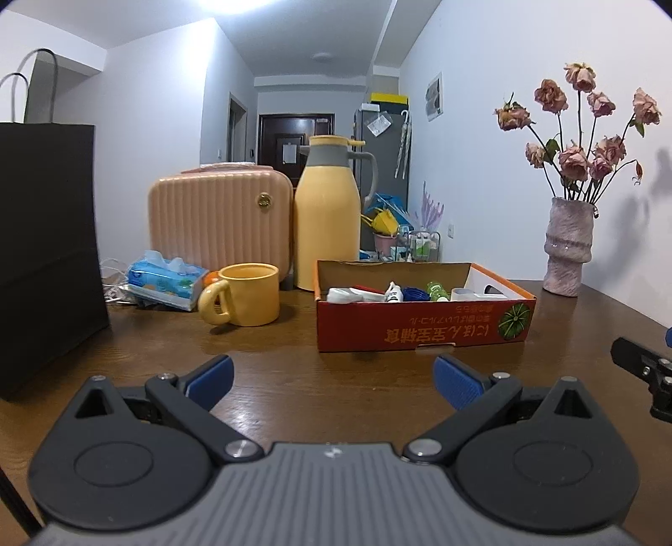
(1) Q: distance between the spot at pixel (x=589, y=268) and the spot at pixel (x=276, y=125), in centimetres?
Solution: 474.5 centimetres.
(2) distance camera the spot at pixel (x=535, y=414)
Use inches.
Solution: 2.7 inches.
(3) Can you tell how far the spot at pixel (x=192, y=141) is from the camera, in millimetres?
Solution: 2445 millimetres.
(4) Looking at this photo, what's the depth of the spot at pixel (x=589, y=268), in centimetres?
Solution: 74.0 centimetres.
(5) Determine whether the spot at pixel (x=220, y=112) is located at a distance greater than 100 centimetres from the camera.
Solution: Yes.
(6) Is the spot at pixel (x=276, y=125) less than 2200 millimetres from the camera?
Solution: No.
